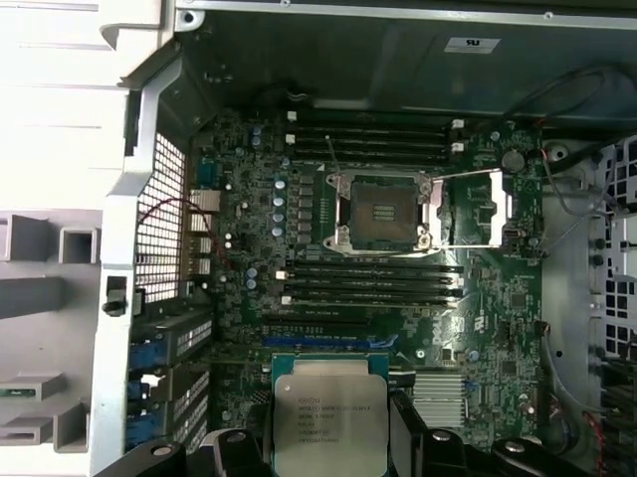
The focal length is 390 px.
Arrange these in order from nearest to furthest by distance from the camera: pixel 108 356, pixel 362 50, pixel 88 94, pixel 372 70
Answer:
pixel 108 356
pixel 362 50
pixel 372 70
pixel 88 94

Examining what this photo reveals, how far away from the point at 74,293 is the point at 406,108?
34.0 cm

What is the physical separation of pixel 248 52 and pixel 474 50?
146 millimetres

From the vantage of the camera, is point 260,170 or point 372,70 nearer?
point 372,70

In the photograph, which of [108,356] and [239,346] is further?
[239,346]

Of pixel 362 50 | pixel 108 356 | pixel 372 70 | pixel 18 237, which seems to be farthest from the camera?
pixel 18 237

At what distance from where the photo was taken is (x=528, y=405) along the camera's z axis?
1.109 feet

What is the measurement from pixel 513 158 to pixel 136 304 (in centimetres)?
32.0

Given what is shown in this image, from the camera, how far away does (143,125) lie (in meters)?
0.212

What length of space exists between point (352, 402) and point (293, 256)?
0.207m

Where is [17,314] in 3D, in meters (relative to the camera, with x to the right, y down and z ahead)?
(-0.235, 0.055, 0.302)

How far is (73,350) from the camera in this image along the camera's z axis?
34.9 cm

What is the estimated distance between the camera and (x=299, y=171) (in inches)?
13.60

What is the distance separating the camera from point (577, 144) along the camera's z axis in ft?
1.214

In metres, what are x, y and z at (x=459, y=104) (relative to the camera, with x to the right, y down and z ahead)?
(0.119, -0.118, 0.332)

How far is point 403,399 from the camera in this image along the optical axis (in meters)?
0.138

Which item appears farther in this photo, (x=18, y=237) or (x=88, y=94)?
(x=88, y=94)

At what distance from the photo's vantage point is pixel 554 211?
0.363m

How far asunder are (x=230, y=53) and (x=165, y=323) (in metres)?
0.181

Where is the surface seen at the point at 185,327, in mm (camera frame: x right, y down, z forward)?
(-88, 56, 259)

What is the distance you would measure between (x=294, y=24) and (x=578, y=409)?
0.383 m

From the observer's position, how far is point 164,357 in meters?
0.229

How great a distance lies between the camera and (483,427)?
13.25 inches
